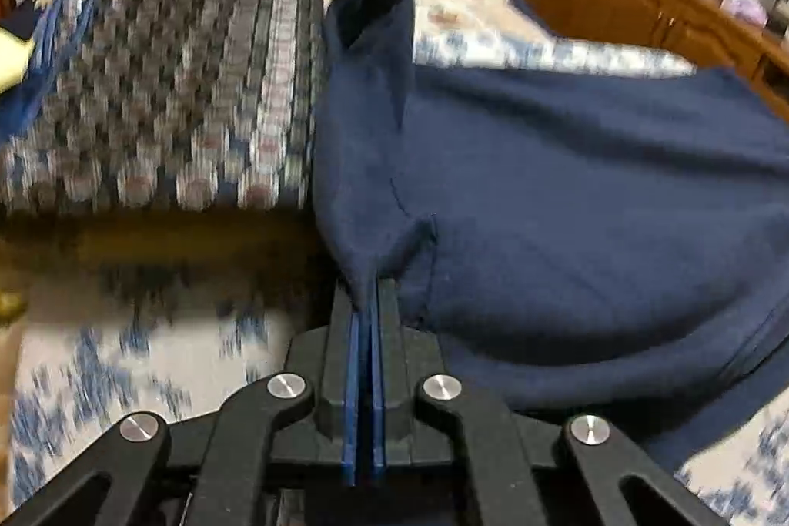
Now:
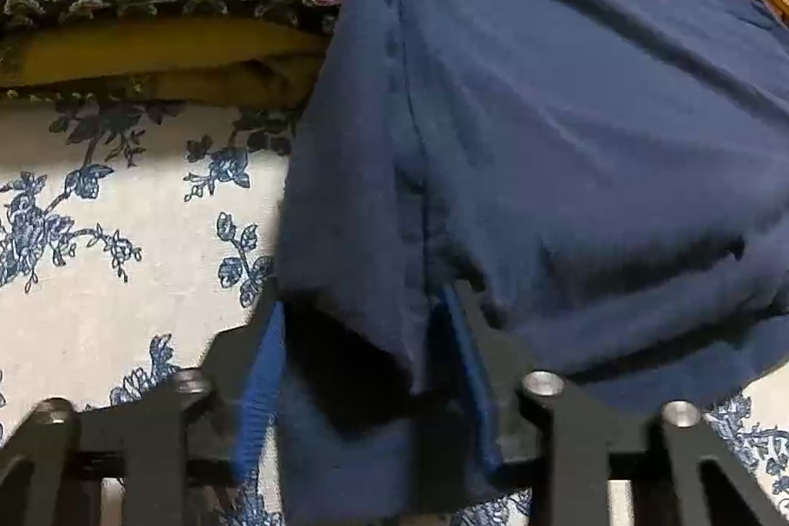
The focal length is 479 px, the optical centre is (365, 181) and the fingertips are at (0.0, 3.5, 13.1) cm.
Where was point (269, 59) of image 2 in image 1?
[273, 244]
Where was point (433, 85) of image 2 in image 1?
[413, 235]
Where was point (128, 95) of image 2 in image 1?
[162, 267]
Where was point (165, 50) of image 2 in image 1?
[192, 244]
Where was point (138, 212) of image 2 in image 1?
[184, 367]
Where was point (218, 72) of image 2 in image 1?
[235, 251]
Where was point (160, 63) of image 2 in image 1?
[189, 252]
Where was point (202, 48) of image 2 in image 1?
[219, 242]
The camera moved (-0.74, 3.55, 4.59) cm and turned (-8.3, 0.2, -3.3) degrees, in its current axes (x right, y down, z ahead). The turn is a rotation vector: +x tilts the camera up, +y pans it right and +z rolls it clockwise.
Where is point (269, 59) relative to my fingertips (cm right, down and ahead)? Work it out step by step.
Same point in image 1: (273, 244)
Lens distortion: small
Corrected for the turn = (273, 244) rotated by (8.3, -0.2, 3.3) degrees = (271, 169)
Shift in y = 169 − 59 = 110 px
Pixels from centre = 169 − 181 = -12 px
Depth = (focal length × move down − pixels from centre × move ahead) ÷ shift = (479 × 3.55 − (-12) × 4.59) ÷ 110 = (1700.45 − (-55.08)) ÷ 110 = 1755.53 ÷ 110 = 16.0 cm
Right of the camera ≈ -3.3 cm
Down from the camera ≈ -4.2 cm
From the fingertips = (right, down, depth) − fingertips = (-3.3, -4.2, 16.0) − (0.0, 3.5, 13.1) = (-3.3, -7.7, 2.9) cm
Between the fingers? no
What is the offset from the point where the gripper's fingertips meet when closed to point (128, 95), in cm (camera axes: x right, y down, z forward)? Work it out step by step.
Same point in image 1: (162, 267)
Lens distortion: too large to triangulate
Depth by eye ≈ 15.4 cm
Right of the camera ≈ -8.5 cm
Down from the camera ≈ -3.0 cm
From the fingertips = (right, down, depth) − fingertips = (-8.5, -3.0, 15.4) − (0.0, 3.5, 13.1) = (-8.5, -6.5, 2.3) cm
Between the fingers? no
